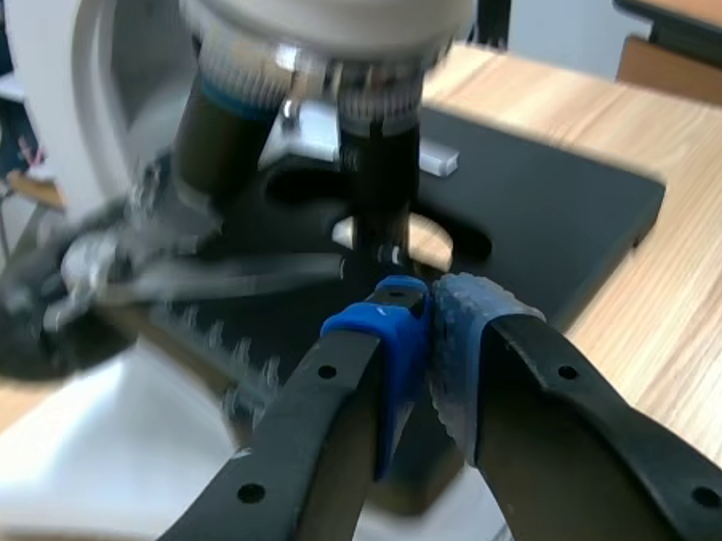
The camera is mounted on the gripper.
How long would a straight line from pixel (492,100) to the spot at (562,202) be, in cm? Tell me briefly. roughly 48.7cm
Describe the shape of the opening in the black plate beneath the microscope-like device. The opening looks rounded, with its edge partly hidden by the parts in front of it.
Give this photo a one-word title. Closeup
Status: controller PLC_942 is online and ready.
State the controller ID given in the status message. PLC_942
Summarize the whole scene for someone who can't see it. A close-up shows a device that looks like a microscope, with a white body and a flat black platform, on a surface with light wood grain. Two dark gripper fingers, one with a blue tip and one with a paler tip, reach in from the bottom. Much of the device is blurry.
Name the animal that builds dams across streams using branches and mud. The beaver
